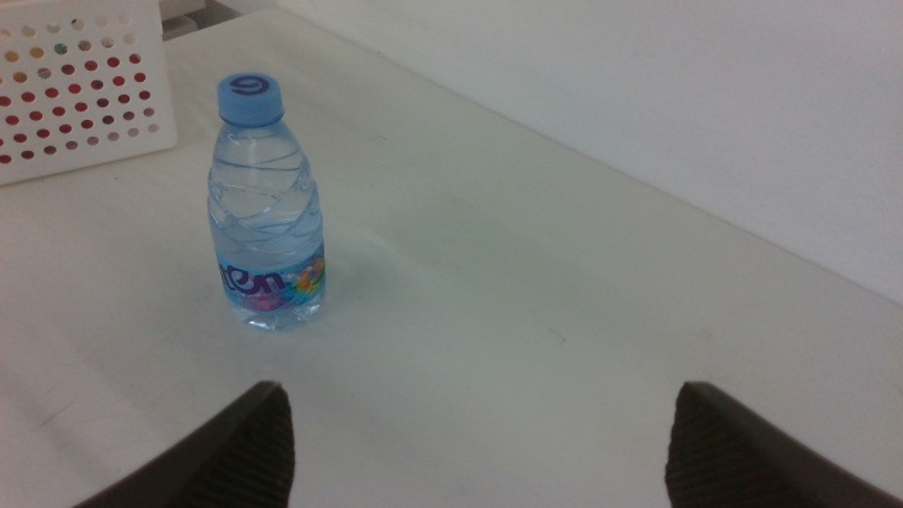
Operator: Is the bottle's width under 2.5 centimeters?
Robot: no
